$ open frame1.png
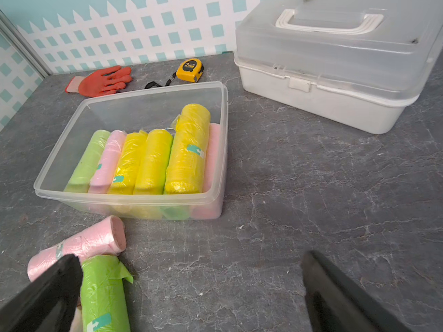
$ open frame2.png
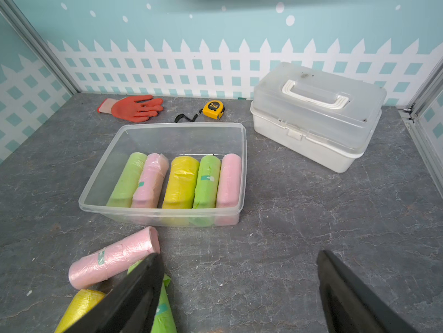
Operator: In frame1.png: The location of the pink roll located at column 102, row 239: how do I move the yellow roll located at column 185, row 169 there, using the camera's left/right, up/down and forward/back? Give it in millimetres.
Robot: left: 120, then down: 97, then forward: 33
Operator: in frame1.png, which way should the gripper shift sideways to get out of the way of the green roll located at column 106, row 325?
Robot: right
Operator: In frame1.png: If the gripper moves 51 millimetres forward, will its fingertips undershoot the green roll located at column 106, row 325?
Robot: Yep.
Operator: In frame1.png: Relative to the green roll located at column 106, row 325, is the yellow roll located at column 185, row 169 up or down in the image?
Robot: up
